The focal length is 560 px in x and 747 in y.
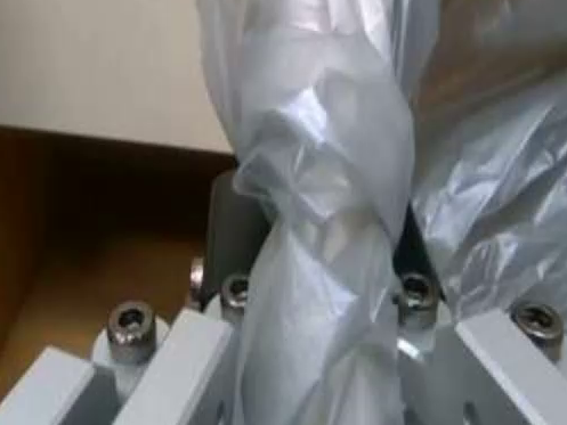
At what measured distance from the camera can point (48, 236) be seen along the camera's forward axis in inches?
21.38

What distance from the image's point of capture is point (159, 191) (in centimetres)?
62.9

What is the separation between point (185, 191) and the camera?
0.634 metres

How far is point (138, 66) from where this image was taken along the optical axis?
11.38 inches

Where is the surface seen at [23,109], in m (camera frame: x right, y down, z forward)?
(-0.146, -0.043, 0.300)

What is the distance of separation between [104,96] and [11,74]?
50 mm

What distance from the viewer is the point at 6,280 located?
448 mm

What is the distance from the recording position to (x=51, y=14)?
0.273 meters

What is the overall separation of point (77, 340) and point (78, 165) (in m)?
0.187

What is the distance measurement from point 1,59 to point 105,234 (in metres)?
0.301

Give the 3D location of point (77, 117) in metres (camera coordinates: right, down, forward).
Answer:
(-0.116, -0.040, 0.303)

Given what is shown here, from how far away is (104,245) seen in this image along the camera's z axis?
56.0 cm

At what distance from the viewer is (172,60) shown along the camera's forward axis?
11.36 inches

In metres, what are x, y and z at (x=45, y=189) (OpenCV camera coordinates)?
(-0.228, -0.016, 0.515)

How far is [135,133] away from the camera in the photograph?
30.8cm
